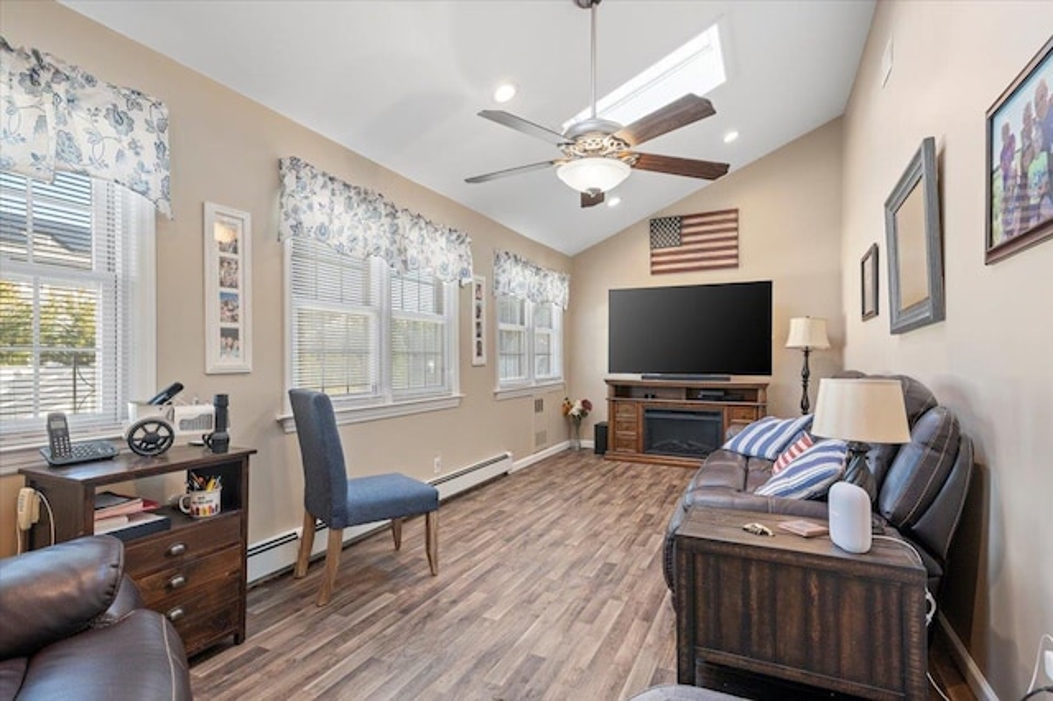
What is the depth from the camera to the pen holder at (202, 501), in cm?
214.5
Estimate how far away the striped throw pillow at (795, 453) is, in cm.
300.6
